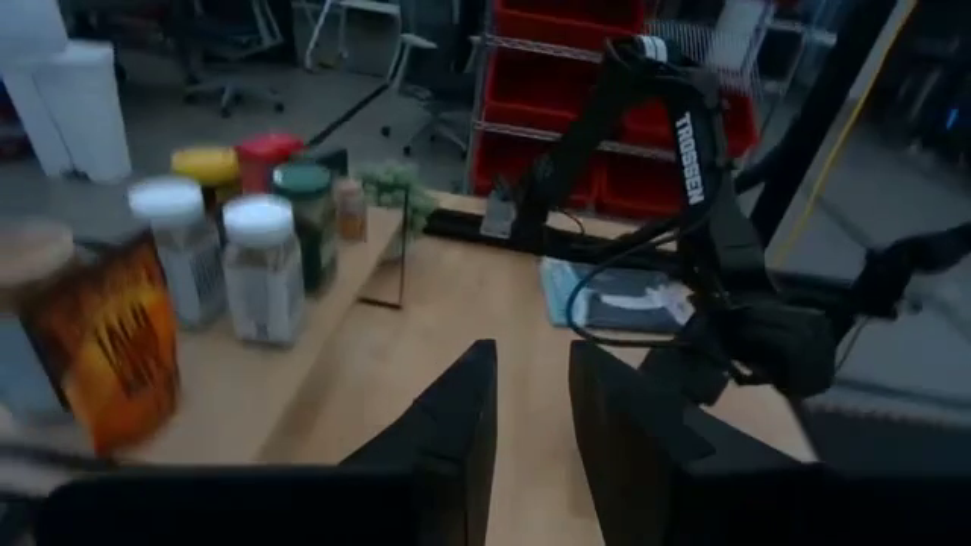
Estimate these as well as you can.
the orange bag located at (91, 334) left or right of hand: left
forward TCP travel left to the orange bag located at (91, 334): 4.8 in
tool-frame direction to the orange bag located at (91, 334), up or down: down
